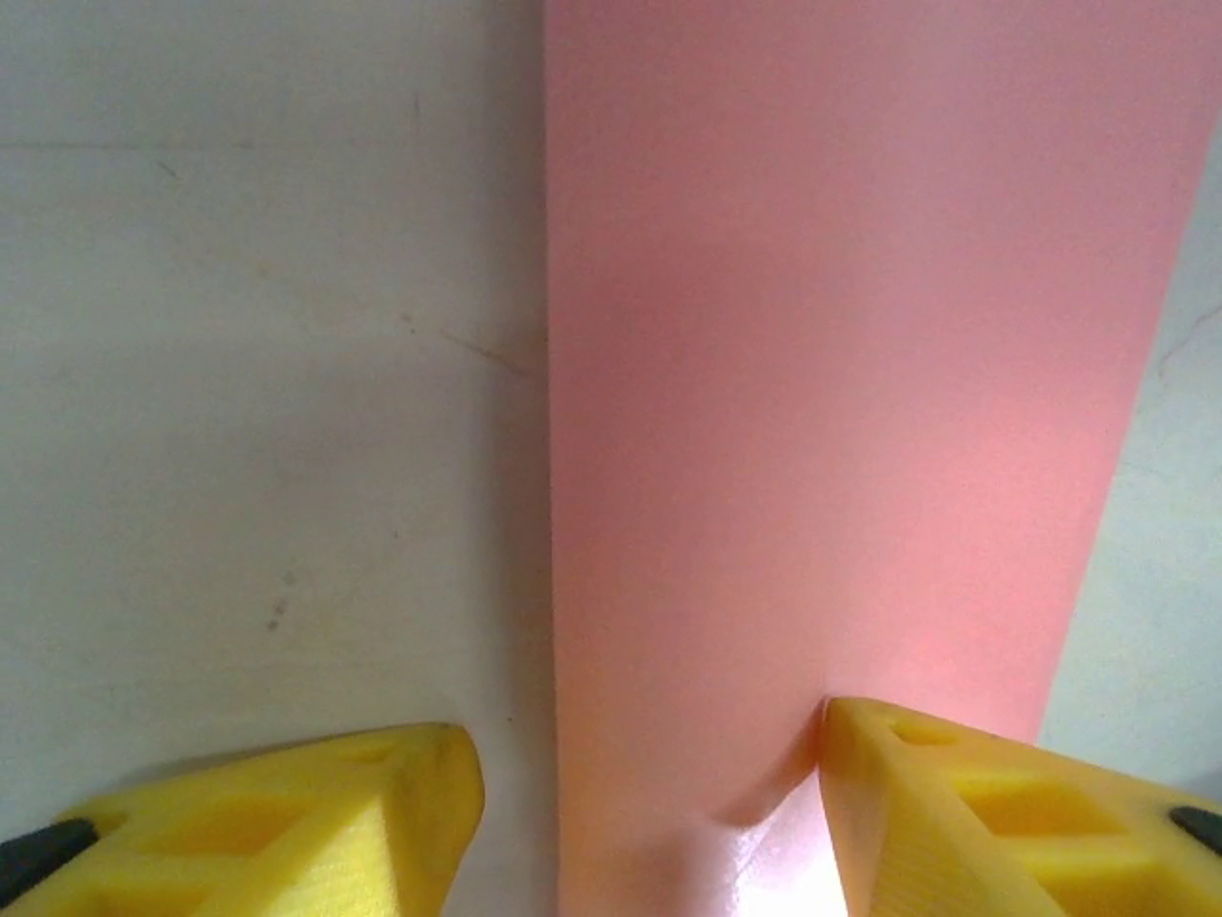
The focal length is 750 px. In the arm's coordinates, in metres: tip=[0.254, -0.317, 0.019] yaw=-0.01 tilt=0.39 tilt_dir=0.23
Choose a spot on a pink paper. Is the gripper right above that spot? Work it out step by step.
Pink paper: pixel (867, 234)
Spot straight below the gripper: (613, 717)
Offset right in the image ≈ 0.031 m
Offset up in the image ≈ 0.059 m
Image right, in the arm's axes = (cos(yaw), sin(yaw)) = (cos(-0.01), sin(-0.01)) = (1.000, -0.010)
Image up, in the arm's axes = (-sin(yaw), cos(yaw)) = (0.010, 1.000)
Move = offset right · image right + offset up · image up = 0.031 · (1.000, -0.010) + 0.059 · (0.010, 1.000) = (0.032, 0.059) m
New position = tip + move = (0.254, -0.317) + (0.032, 0.059) = (0.286, -0.258) m
Distance to move = √(0.032² + 0.059²) = 0.067 m
Lined up (within 0.02 m)? 0.067 ≥ 0.02, so no
